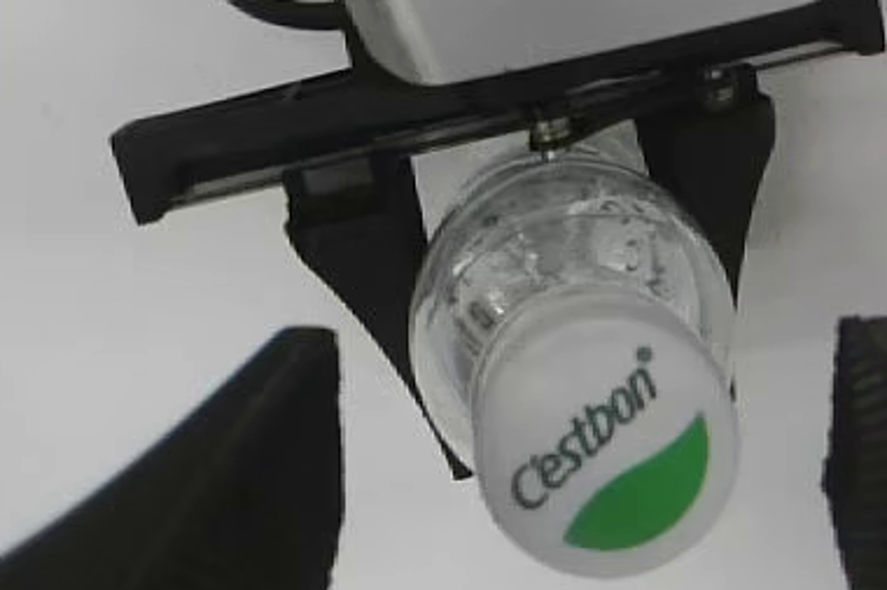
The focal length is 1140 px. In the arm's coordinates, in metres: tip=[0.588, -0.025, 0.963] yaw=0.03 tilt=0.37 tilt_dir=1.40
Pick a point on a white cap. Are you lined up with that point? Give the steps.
White cap: at (608, 434)
Going straight down, the gripper lands at: (584, 379)
Offset right in the image ≈ 0.003 m
Offset up in the image ≈ -0.006 m
Image right, in the arm's axes = (cos(yaw), sin(yaw)) = (cos(0.03), sin(0.03)) = (1.000, 0.030)
Image up, in the arm's axes = (-sin(yaw), cos(yaw)) = (-0.030, 1.000)
Move = offset right × image right + offset up × image up = 0.003 × (1.000, 0.030) + (-0.006) × (-0.030, 1.000) = (0.003, -0.006) m
Goal = tip + move = (0.588, -0.025) + (0.003, -0.006) = (0.591, -0.031) m
Length of the move = √(0.003² + (-0.006)²) = 0.007 m
Lined up (within 0.02 m)? 0.007 < 0.02, so yes
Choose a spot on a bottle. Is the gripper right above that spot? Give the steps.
Bottle: at (570, 299)
Going straight down, the gripper lands at: (584, 379)
Offset right in the image ≈ -0.001 m
Offset up in the image ≈ 0.008 m
Image right, in the arm's axes = (cos(yaw), sin(yaw)) = (cos(0.03), sin(0.03)) = (1.000, 0.030)
Image up, in the arm's axes = (-sin(yaw), cos(yaw)) = (-0.030, 1.000)
Move = offset right × image right + offset up × image up = -0.001 × (1.000, 0.030) + 0.008 × (-0.030, 1.000) = (-0.001, 0.008) m
Goal = tip + move = (0.588, -0.025) + (-0.001, 0.008) = (0.587, -0.017) m
Length of the move = √((-0.001)² + 0.008²) = 0.008 m
Lined up (within 0.02 m)? 0.008 < 0.02, so yes
